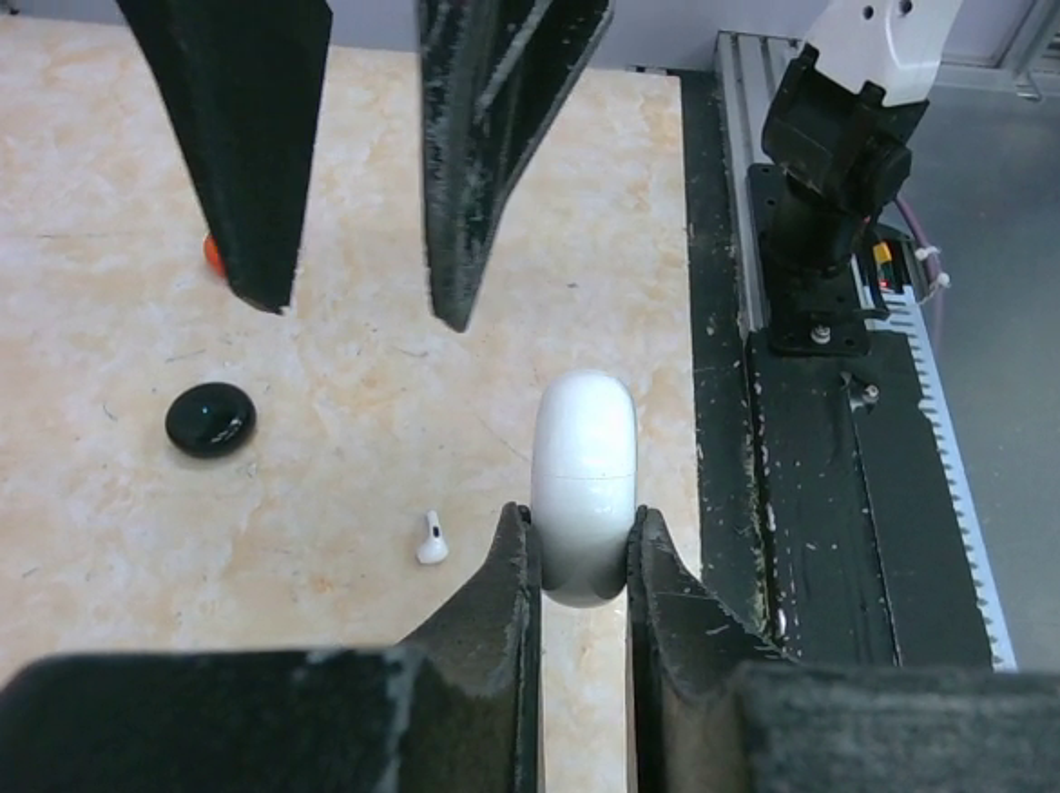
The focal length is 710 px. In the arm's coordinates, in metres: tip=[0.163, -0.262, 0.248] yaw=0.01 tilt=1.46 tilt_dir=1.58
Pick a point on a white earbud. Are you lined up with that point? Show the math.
White earbud: at (432, 551)
Spot straight below the gripper: (593, 526)
Error right in the image ≈ -0.088 m
Error up in the image ≈ 0.094 m (measured in the arm's xy plane; from this camera angle, the point appears below the landing spot)
Image right, in the arm's axes = (cos(yaw), sin(yaw)) = (cos(0.01), sin(0.01)) = (1.000, 0.010)
Image up, in the arm's axes = (-sin(yaw), cos(yaw)) = (-0.010, 1.000)
Move = error right × image right + error up × image up = -0.088 × (1.000, 0.010) + 0.094 × (-0.010, 1.000) = (-0.089, 0.093) m
New position = tip + move = (0.163, -0.262) + (-0.089, 0.093) = (0.074, -0.169) m
Distance to move = √((-0.089)² + 0.093²) = 0.129 m
Lined up (within 0.02 m)? 0.129 ≥ 0.02, so no
